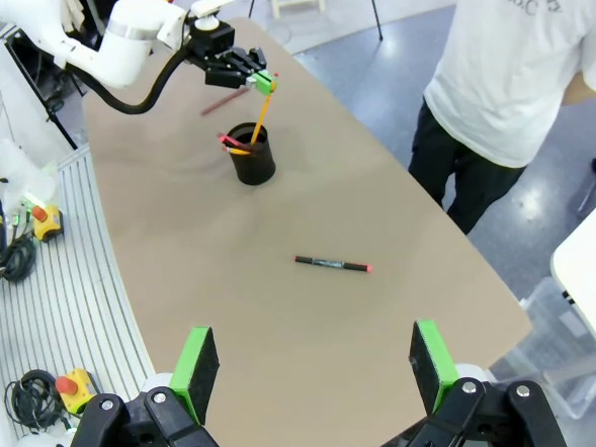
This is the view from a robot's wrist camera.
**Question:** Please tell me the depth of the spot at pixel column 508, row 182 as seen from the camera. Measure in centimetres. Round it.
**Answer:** 91

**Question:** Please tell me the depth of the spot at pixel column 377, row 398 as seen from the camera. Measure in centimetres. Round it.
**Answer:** 51

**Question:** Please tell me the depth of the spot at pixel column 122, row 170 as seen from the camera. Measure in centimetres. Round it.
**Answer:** 80

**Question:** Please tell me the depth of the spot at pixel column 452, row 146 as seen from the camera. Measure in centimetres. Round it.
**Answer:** 95

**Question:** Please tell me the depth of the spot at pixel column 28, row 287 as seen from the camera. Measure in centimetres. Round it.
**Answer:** 83

